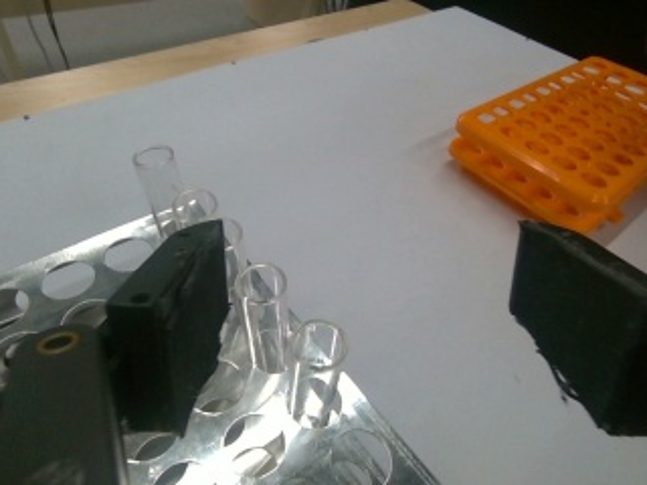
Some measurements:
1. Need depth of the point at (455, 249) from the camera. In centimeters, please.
around 30.7 centimeters
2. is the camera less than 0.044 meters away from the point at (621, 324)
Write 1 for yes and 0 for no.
0
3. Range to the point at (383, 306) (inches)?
around 10.5 inches
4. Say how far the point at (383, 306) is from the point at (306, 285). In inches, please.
around 1.9 inches
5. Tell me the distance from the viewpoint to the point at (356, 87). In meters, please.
around 0.452 meters
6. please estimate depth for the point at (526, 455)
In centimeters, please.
around 21.4 centimeters
